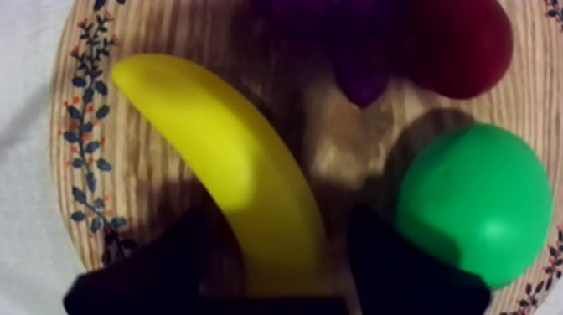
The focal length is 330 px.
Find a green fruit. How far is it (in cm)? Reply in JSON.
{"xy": [473, 207], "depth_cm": 8.5}
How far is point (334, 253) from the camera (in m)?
0.139
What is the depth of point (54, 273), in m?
0.133
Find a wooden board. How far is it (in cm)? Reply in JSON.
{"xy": [127, 185], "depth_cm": 12.4}
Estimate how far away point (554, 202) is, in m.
0.139
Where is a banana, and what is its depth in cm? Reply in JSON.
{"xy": [208, 121], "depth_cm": 9.6}
